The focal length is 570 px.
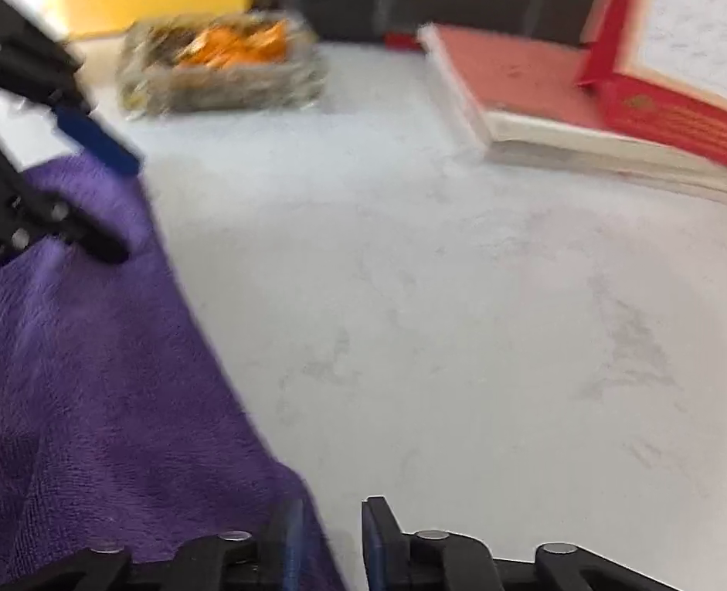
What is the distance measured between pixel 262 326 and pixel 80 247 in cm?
9.4

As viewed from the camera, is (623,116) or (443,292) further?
(623,116)

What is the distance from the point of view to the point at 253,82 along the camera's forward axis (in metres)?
0.36

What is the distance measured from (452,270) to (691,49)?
254 mm

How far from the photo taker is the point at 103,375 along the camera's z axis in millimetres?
204

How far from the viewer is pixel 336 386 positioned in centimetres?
22.8

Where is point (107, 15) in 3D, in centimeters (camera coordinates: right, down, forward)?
(-23.3, -27.3, 46.4)

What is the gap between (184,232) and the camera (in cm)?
28.3

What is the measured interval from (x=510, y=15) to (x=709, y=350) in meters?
0.35

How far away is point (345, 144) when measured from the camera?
362mm

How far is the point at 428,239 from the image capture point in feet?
0.99

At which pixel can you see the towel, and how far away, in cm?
(49, 393), 19.0 cm

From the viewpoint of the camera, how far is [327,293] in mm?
265

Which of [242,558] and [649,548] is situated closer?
[242,558]

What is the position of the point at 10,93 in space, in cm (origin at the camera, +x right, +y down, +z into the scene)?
(-16.0, -10.1, 22.3)

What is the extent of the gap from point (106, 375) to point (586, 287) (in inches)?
9.37

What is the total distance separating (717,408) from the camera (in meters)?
0.25

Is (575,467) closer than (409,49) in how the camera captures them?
Yes
